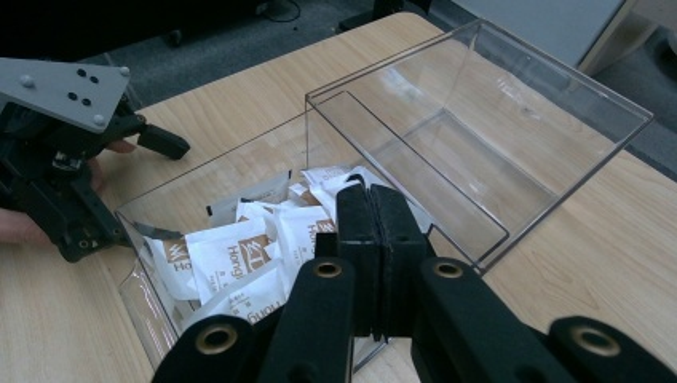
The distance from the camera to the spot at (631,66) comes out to 58 in.
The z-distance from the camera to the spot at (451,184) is 8 in.
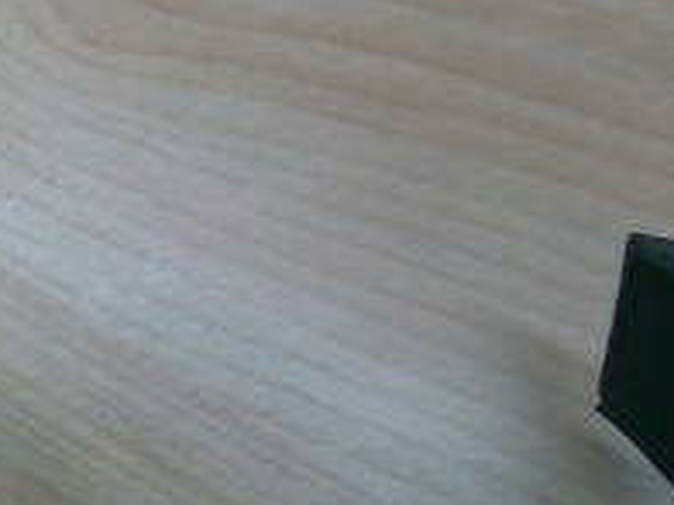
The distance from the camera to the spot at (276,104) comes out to 5 in.
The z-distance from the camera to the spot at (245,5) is 6 in.
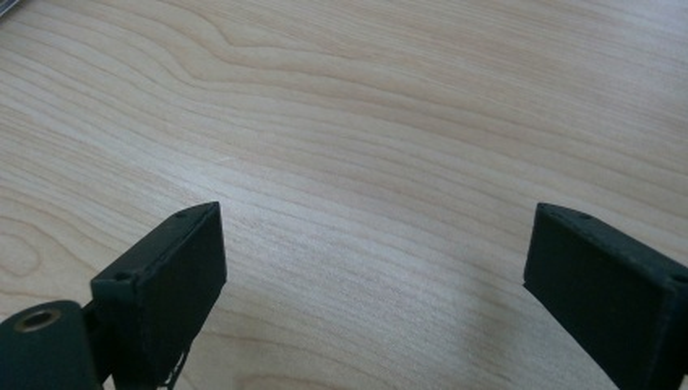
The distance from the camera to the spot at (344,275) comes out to 5 in.
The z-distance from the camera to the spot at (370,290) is 5 in.
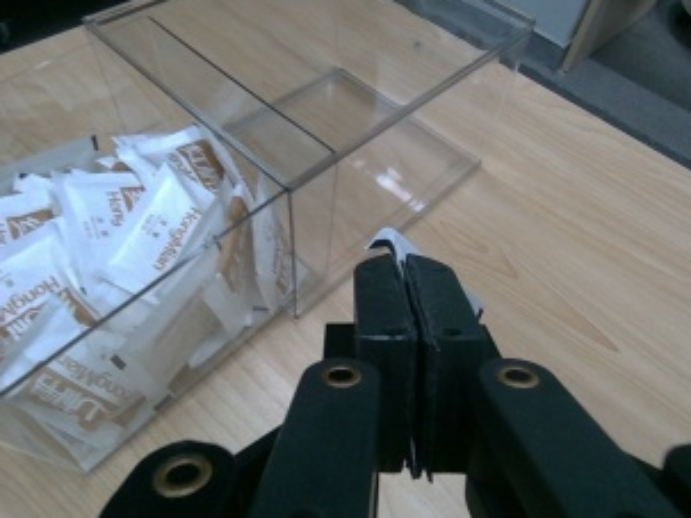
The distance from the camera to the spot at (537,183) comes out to 14 in.
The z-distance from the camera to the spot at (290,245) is 9 in.
